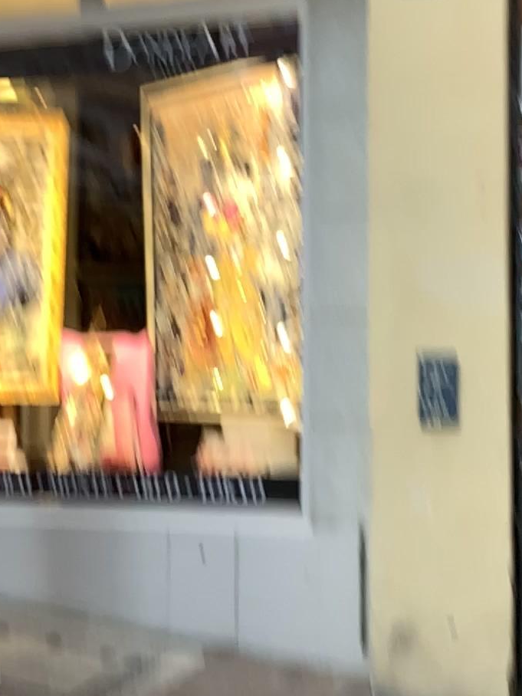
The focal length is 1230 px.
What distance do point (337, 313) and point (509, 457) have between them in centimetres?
88

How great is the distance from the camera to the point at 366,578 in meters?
4.42

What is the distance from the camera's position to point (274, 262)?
15.9ft

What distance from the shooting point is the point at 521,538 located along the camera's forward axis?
4165 mm

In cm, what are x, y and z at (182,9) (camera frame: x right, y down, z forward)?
(-32, -135, 483)

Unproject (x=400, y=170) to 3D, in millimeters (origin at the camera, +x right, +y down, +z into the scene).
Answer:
(497, -632, 4318)

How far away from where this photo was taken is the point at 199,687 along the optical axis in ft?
15.0

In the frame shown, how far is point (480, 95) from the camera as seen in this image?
421 centimetres

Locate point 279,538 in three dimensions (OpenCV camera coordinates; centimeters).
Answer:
(7, 71, 469)

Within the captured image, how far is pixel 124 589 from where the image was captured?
4960mm

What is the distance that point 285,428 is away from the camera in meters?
4.83

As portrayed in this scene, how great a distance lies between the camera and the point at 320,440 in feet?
15.4

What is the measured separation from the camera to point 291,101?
472 cm
